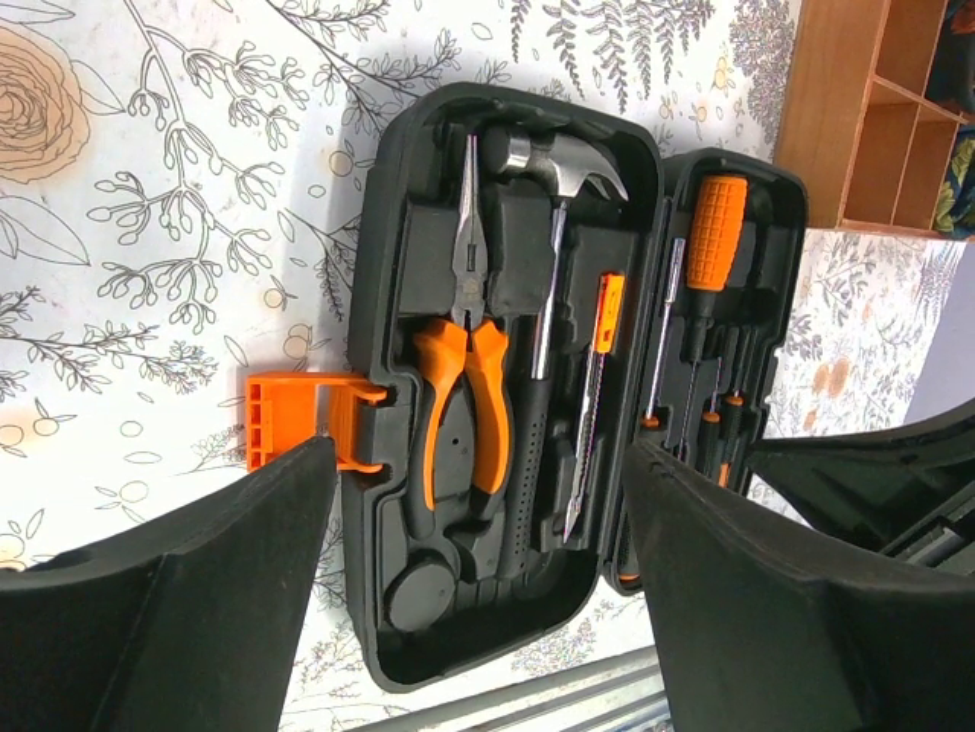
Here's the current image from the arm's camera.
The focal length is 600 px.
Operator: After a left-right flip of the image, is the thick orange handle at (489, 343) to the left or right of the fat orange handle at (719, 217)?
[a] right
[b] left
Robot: a
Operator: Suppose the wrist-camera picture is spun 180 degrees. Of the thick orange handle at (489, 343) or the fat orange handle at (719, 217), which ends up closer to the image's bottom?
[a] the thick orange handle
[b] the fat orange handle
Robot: b
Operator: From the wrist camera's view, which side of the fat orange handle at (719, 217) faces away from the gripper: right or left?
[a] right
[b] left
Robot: a
